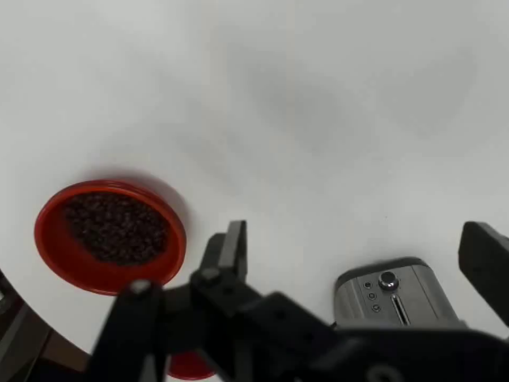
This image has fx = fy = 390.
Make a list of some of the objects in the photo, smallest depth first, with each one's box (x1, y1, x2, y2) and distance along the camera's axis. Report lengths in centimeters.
- red bowl: [34, 180, 186, 296], 45.4 cm
- coffee beans: [64, 192, 166, 266], 46.6 cm

